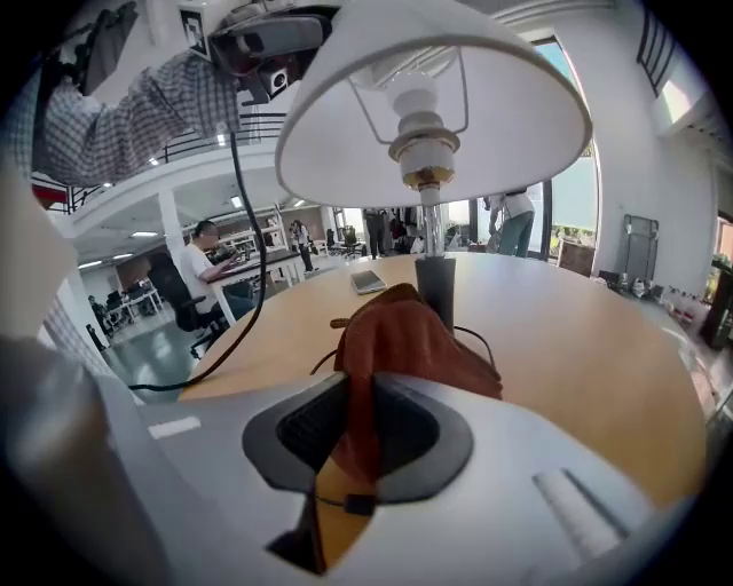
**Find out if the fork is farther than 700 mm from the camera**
The camera can't see the fork from here.

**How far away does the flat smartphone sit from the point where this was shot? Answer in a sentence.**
The camera sees the flat smartphone at a depth of 494 mm.

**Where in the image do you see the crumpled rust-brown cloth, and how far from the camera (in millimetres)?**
x=400, y=337, 113 mm

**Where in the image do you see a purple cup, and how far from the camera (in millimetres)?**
There isn't a purple cup in this view.

